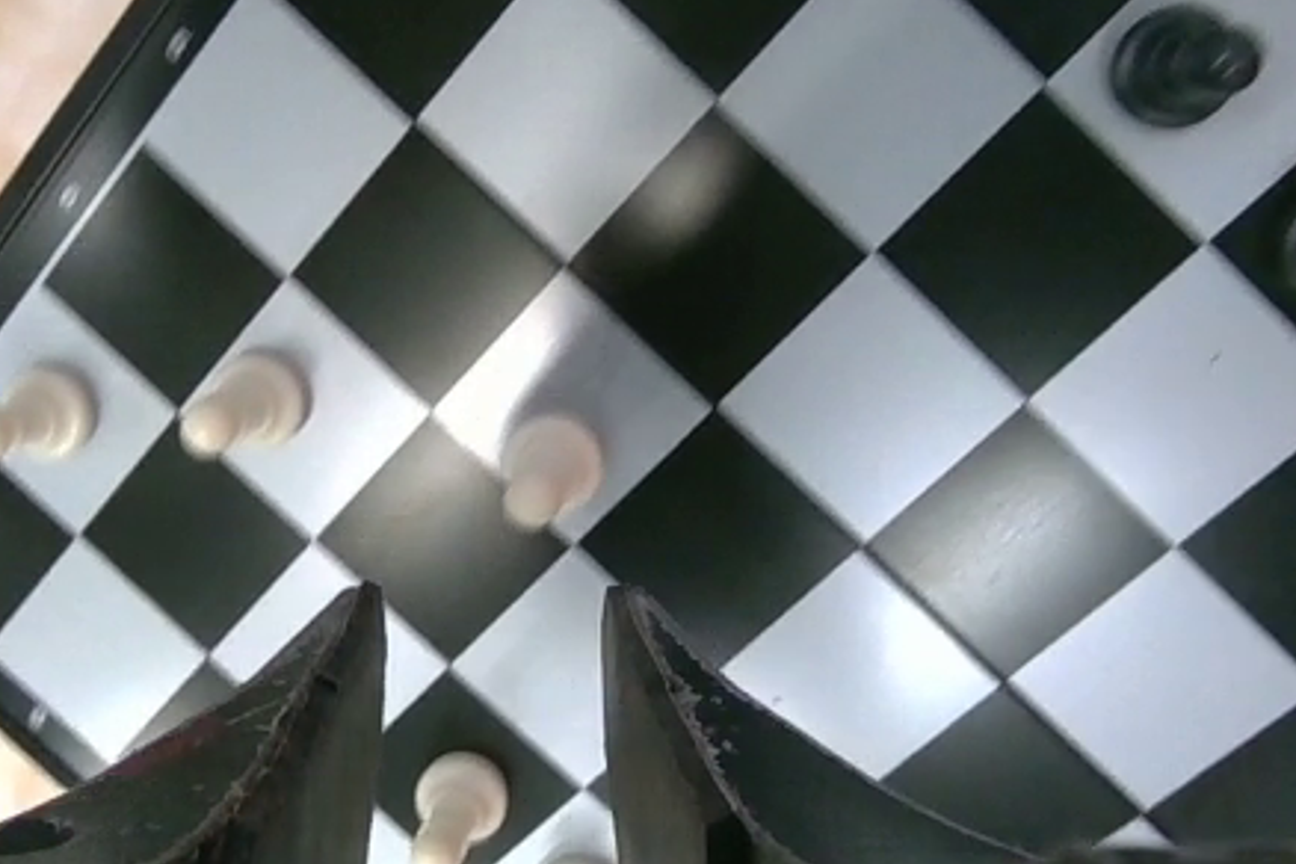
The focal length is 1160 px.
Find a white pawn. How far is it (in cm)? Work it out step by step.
Location: (45, 415)
Opposite edges: (5, 398), (49, 458)
Size in the image = sqrt((49 - 5)^2 + (458 - 398)^2) = 74 px
Physical size ≈ 1.2 cm
Distance from the camera = focal length * physical size / size in the image = 1160 * 1.2 / 74 = 18.8 cm
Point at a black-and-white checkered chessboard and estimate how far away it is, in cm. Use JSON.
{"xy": [637, 96], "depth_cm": 16.9}
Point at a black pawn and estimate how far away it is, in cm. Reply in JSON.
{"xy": [1185, 60], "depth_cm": 14.2}
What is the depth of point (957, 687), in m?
0.18
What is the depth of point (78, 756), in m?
0.22
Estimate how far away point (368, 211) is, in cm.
18.1
